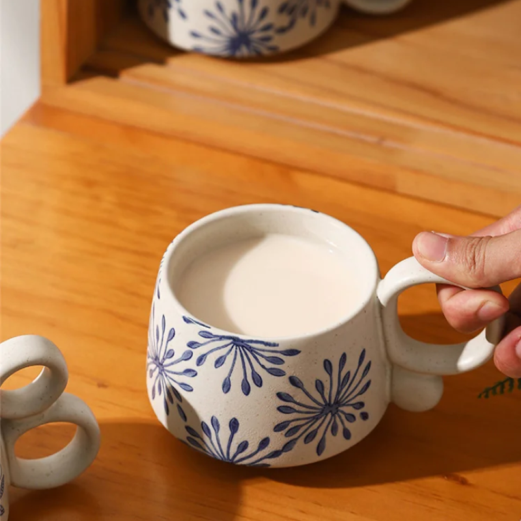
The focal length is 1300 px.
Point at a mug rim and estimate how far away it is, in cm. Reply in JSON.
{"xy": [288, 209], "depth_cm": 52.3}
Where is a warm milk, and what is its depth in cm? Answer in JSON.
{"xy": [269, 286], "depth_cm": 51.1}
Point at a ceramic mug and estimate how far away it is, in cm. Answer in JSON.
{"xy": [305, 366], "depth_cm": 47.0}
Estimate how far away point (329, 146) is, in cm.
67.3
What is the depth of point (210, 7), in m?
0.682
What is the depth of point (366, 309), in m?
0.478
